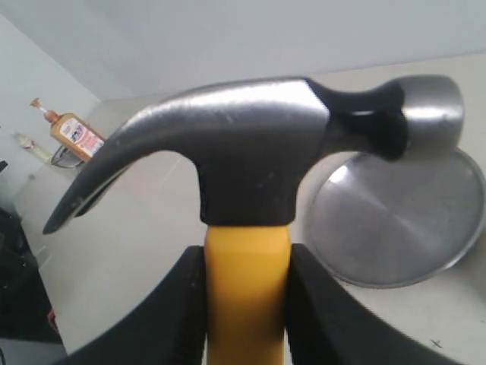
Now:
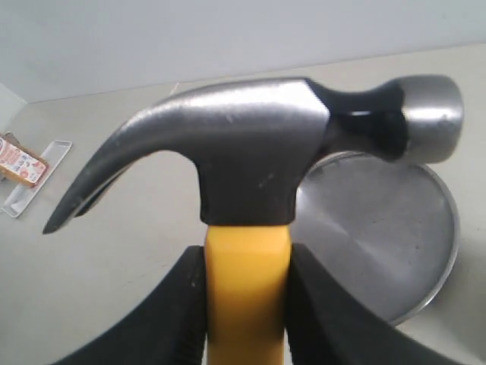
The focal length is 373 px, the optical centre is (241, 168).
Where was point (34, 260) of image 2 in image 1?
[104, 231]
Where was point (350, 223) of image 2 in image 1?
[390, 201]
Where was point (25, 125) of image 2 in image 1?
[98, 119]
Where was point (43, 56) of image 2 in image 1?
[121, 57]
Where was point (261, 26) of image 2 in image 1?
[320, 29]
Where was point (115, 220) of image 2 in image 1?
[176, 198]
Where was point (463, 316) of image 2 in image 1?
[485, 277]
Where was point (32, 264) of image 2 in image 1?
[102, 234]
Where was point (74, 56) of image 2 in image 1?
[148, 57]
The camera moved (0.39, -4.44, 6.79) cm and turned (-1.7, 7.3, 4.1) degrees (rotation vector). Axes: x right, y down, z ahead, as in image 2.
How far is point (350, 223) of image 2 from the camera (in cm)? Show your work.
Same point in image 1: (390, 201)
Lens distortion: small
Without the rotation = (390, 201) rotated by (1.7, -7.3, -4.1) degrees = (339, 180)
Parallax in y = 180 − 223 = -43 px
Pixels from centre = 180 − 168 = 12 px
Depth = (focal length × move down − pixels from centre × move ahead) ÷ parallax = (373 × (-4.44) − 12 × 6.79) ÷ (-43) = (-1656.12 − 81.48) ÷ (-43) = -1737.6 ÷ (-43) = 40.4 cm
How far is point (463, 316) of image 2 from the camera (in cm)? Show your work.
Same point in image 1: (485, 277)
Lens distortion: small
Without the rotation = (485, 277) rotated by (1.7, -7.3, -4.1) degrees = (427, 243)
Parallax in y = 243 − 316 = -73 px
Pixels from centre = 243 − 168 = 75 px
Depth = (focal length × move down − pixels from centre × move ahead) ÷ parallax = (373 × (-4.44) − 75 × 6.79) ÷ (-73) = (-1656.12 − 509.25) ÷ (-73) = -2165.37 ÷ (-73) = 29.7 cm
